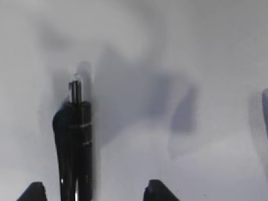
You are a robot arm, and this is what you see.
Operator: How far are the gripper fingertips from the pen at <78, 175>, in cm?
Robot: 1.9
